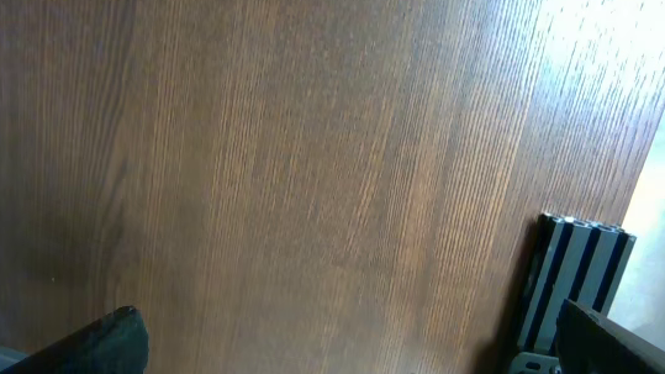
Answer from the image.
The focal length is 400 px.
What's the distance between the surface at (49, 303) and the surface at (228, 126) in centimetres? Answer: ~22.5 centimeters
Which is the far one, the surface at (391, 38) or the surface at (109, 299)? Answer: the surface at (109, 299)
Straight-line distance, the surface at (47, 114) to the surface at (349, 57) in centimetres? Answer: ~23.5 centimeters
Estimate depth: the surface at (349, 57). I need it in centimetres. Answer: ~28.3 centimeters
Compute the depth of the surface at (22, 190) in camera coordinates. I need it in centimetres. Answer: ~32.1 centimeters
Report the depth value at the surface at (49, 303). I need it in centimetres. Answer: ~34.5 centimeters
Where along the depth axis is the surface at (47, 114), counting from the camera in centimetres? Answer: ~30.5 centimeters
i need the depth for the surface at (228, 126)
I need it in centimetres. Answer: ~30.0 centimeters
